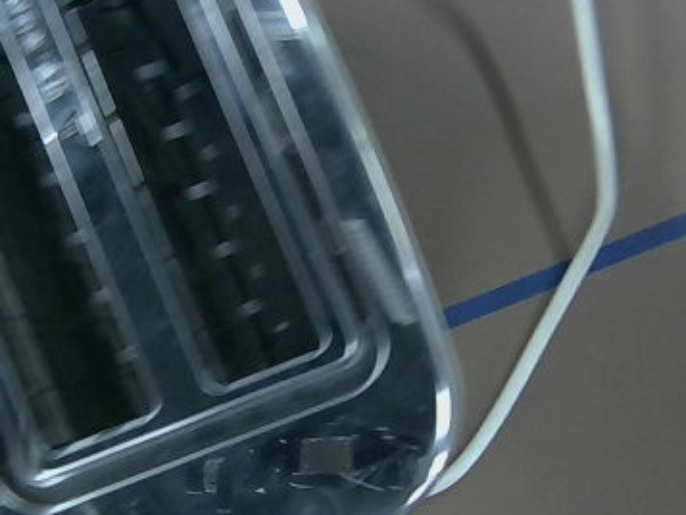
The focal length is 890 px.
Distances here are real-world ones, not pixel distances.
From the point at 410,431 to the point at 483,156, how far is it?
0.726ft

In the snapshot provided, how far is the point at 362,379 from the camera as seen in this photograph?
25.7 centimetres

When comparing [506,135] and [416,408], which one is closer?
[416,408]

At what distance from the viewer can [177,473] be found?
256 mm

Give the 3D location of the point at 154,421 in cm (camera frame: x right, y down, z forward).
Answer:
(-5.8, 5.1, 27.0)

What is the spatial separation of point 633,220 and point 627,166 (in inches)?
1.04

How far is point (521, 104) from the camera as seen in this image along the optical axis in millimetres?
449

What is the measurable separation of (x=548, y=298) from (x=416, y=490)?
207 mm

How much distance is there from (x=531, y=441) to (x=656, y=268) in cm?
10.2

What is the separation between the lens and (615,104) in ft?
1.470

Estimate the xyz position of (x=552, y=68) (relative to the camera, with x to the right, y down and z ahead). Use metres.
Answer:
(0.102, -0.092, 0.450)

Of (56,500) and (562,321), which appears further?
(562,321)

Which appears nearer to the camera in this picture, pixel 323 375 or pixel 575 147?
pixel 323 375

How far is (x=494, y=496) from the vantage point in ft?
1.416

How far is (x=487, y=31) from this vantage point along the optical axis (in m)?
0.453

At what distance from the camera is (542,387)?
0.436 meters

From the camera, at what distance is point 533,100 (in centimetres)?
44.9

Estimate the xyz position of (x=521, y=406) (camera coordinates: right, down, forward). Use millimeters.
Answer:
(86, 72, 435)

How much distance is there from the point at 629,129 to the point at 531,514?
0.192m

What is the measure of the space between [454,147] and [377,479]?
23.0cm

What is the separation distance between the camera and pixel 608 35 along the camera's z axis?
45.1 cm
